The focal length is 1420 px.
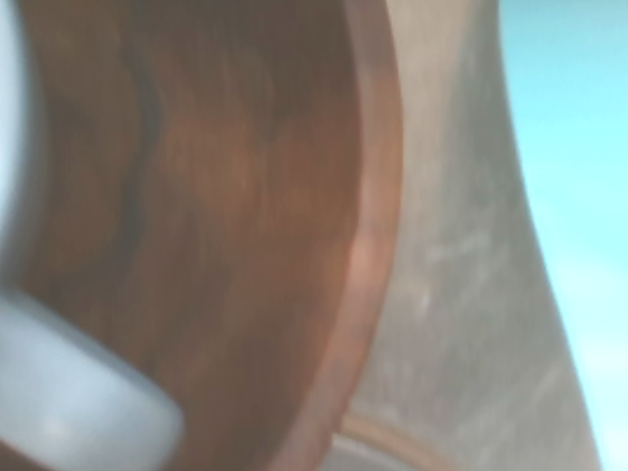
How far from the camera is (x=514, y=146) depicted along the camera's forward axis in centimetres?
24.7

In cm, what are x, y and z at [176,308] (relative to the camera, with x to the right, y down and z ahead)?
(-2.1, 1.1, 22.6)

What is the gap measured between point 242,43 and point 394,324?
0.188 feet

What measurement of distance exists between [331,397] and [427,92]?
75 millimetres

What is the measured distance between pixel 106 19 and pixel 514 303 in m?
0.083

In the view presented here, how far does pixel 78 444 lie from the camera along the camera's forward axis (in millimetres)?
162

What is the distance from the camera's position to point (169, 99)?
0.751 feet

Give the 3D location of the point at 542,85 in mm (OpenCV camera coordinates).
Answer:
(39, -26, 243)

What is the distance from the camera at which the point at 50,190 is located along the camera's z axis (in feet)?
0.761

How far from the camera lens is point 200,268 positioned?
0.225m

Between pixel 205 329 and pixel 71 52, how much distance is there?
0.050 meters

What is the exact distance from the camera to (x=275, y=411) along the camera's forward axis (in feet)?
0.647

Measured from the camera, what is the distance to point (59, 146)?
23.3cm

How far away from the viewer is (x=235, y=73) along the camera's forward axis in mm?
222

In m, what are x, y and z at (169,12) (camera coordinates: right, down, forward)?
(-0.022, -0.035, 0.227)

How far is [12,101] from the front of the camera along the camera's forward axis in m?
0.146

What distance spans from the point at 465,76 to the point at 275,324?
64 millimetres

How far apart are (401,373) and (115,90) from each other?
6.7 cm
